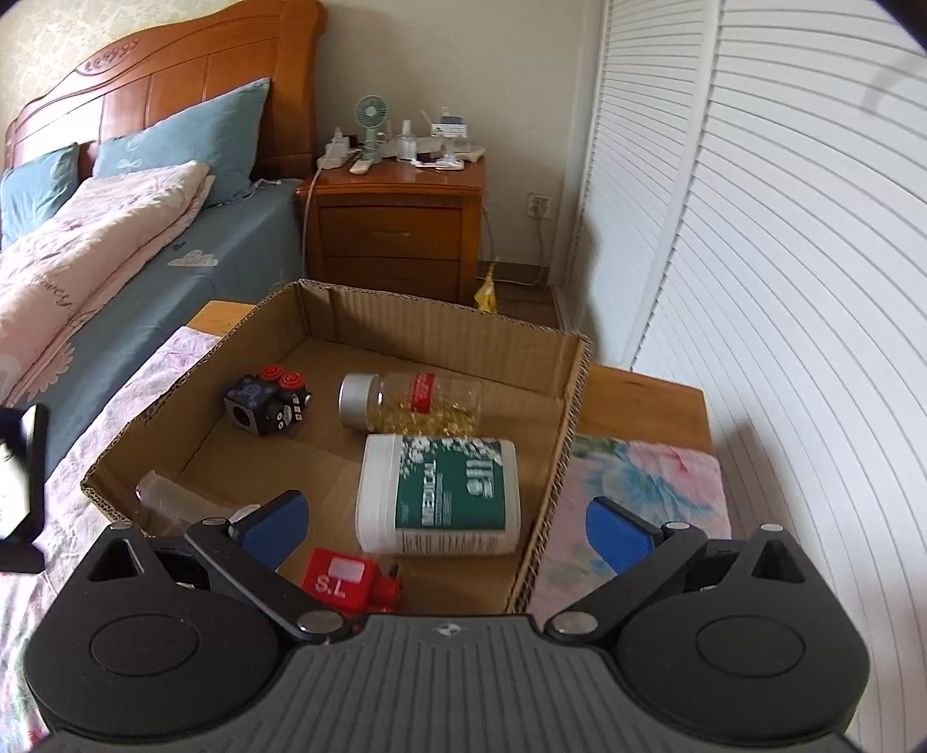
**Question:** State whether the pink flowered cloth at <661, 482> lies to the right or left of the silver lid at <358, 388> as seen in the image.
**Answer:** Right.

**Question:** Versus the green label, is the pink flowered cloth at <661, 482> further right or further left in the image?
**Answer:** Right.

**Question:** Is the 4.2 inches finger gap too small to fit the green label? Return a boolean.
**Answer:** False

